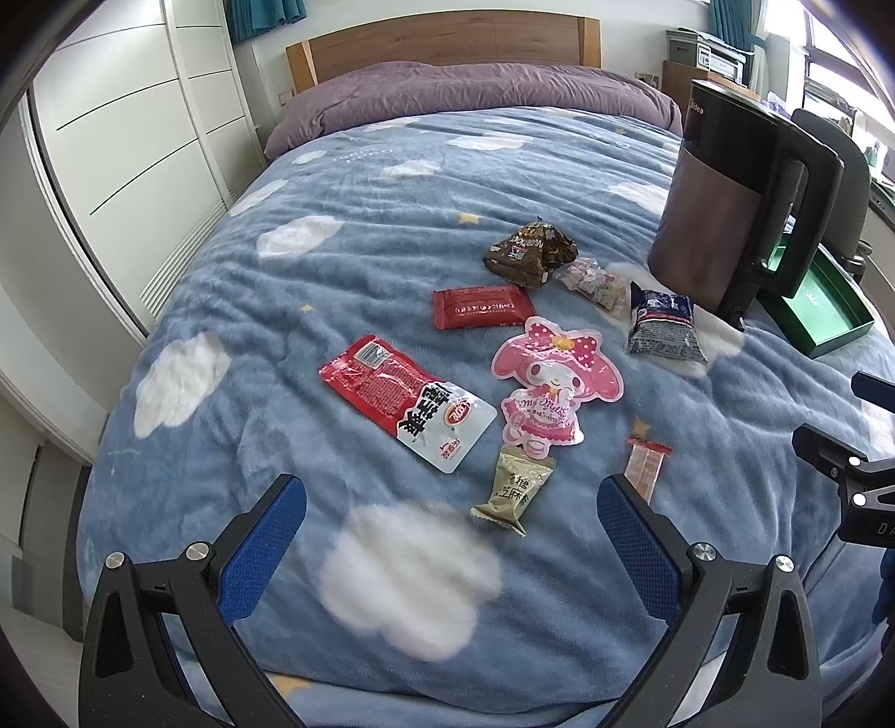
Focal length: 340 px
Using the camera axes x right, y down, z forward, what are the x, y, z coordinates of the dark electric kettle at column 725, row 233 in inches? 9.9, -5.2, 8.6
